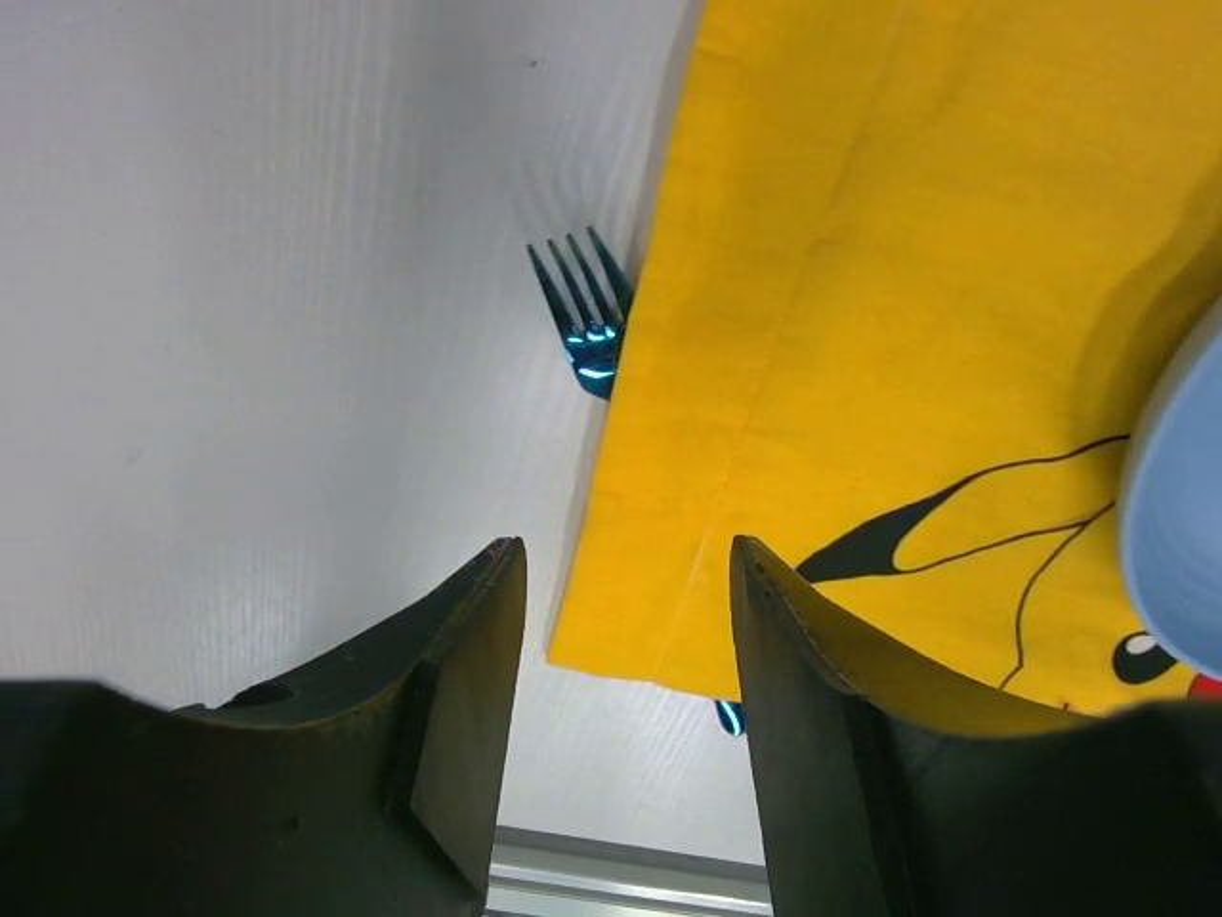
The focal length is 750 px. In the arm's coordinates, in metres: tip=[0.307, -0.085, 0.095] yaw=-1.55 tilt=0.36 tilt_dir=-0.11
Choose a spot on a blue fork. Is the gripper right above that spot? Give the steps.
Blue fork: pixel (589, 318)
Spot straight below the gripper: (615, 396)
Error right in the picture ≈ -0.007 m
Error up in the picture ≈ 0.023 m
Picture right, in the arm's axes = (cos(yaw), sin(yaw)) = (cos(-1.55), sin(-1.55)) = (0.021, -1.000)
Picture up, in the arm's axes = (-sin(yaw), cos(yaw)) = (1.000, 0.021)
Move = error right × picture right + error up × picture up = -0.007 × (0.021, -1.000) + 0.023 × (1.000, 0.021) = (0.023, 0.007) m
Goal = tip + move = (0.307, -0.085) + (0.023, 0.007) = (0.330, -0.078) m
Distance to move = √(0.023² + 0.007²) = 0.024 m
Lined up (within 0.02 m)? 0.024 ≥ 0.02, so no
